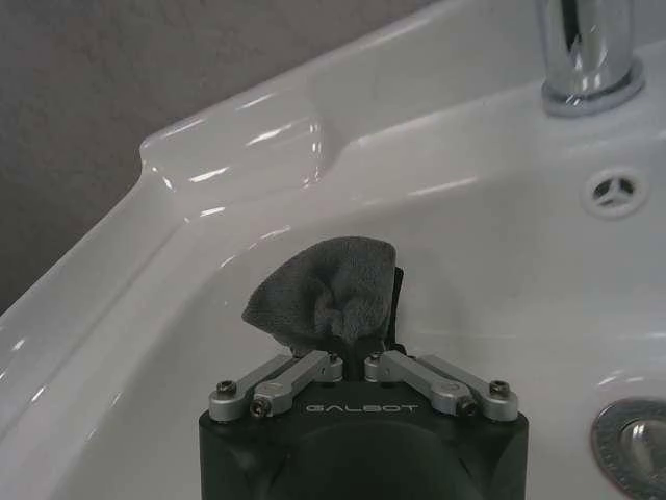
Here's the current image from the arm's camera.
> Depth estimate for the dark grey towel at x=330, y=291, please. Use cm.
20.6 cm
> Depth estimate for the drain at x=638, y=445, please. Use cm.
21.7 cm
> Depth estimate for the point at x=78, y=74, please. Use cm.
42.1 cm
> Depth estimate for the point at x=385, y=28, please. Use cm.
29.6 cm
> Depth estimate for the point at x=87, y=184, please. Use cm.
54.3 cm
> Depth estimate for the point at x=245, y=92, please. Use cm.
36.6 cm
